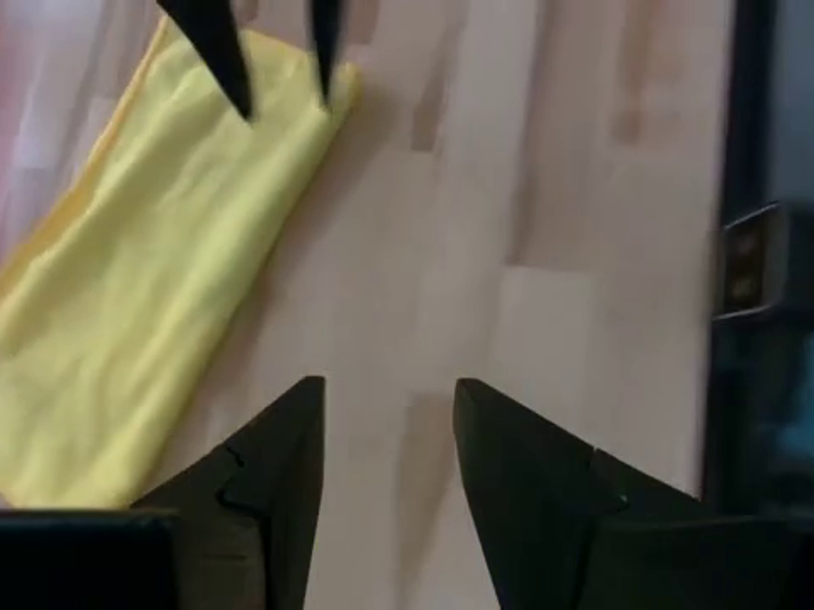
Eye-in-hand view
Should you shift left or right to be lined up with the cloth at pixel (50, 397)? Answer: left
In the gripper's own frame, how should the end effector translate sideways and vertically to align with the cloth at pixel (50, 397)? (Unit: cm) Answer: 18 cm to the left, 10 cm down
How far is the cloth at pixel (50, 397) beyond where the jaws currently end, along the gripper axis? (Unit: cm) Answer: 18 cm
